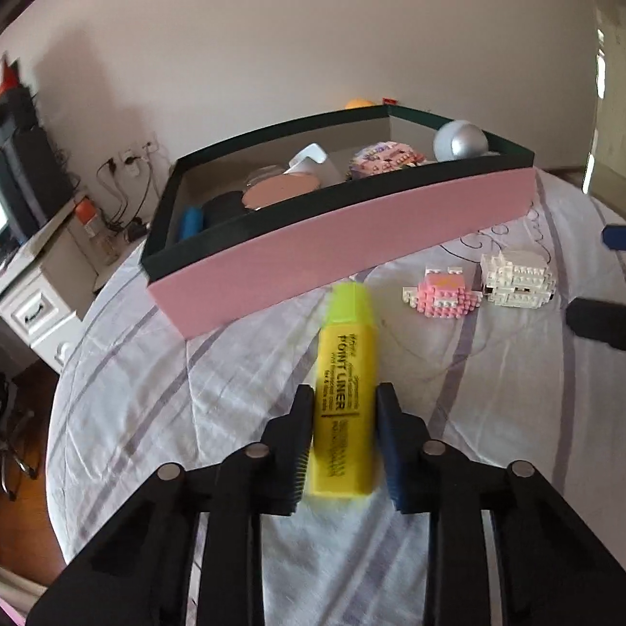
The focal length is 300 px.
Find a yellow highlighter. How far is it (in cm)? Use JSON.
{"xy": [342, 463], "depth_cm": 9.7}
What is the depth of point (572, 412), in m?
0.100
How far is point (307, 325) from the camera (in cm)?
15.6
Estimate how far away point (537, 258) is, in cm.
13.6
